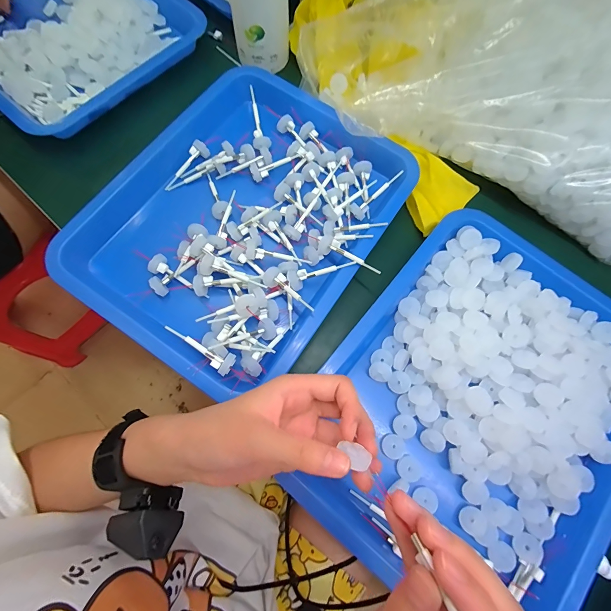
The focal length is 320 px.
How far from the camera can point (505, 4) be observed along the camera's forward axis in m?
0.35

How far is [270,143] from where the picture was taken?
0.38m

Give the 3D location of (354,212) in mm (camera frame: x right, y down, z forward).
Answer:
(55, -103, 355)

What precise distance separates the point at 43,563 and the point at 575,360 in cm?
45.9

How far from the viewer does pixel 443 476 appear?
0.960 feet

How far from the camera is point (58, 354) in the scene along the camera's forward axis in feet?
3.16

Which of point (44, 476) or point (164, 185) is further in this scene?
point (164, 185)

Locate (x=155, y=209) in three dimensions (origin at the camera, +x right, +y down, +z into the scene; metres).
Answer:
(-0.174, -0.111, 0.369)

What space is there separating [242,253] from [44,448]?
0.843ft

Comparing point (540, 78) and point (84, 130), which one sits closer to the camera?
point (540, 78)

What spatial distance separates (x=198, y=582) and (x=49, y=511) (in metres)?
0.17

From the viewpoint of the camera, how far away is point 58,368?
103.8 centimetres

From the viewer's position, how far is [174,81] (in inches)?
16.88

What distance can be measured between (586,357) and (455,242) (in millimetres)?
158

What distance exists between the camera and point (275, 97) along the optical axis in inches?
15.50

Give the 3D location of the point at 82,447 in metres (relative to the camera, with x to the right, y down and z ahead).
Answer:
(-0.205, 0.131, 0.294)

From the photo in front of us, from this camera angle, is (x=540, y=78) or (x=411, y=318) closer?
(x=411, y=318)

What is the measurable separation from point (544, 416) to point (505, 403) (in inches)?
1.38

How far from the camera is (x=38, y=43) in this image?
1.299 ft

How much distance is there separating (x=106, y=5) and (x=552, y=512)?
2.492ft

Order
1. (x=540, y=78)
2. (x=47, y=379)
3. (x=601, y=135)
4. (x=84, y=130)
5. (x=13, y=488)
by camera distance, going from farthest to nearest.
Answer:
(x=47, y=379)
(x=84, y=130)
(x=540, y=78)
(x=601, y=135)
(x=13, y=488)

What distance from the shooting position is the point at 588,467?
11.17 inches

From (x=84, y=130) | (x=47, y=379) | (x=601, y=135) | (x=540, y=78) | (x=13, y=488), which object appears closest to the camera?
(x=13, y=488)
